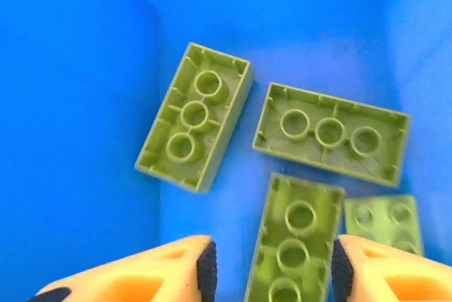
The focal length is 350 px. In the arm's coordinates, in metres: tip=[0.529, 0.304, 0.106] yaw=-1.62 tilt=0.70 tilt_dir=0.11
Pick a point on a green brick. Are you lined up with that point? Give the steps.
Green brick: pixel (292, 266)
Going straight down, the gripper lands at: (291, 235)
Offset right in the picture ≈ 0.001 m
Offset up in the picture ≈ -0.013 m
Picture right, in the arm's axes = (cos(yaw), sin(yaw)) = (cos(-1.62), sin(-1.62)) = (-0.049, -0.999)
Picture up, in the arm's axes = (-sin(yaw), cos(yaw)) = (0.999, -0.049)
Move = offset right · picture right + offset up · picture up = 0.001 · (-0.049, -0.999) + (-0.013) · (0.999, -0.049) = (-0.013, 0.000) m
New position = tip + move = (0.529, 0.304) + (-0.013, 0.000) = (0.516, 0.304) m
Length of the move = √((-0.013)² + 0.000²) = 0.013 m
Lined up (within 0.02 m)? 0.013 < 0.02, so yes
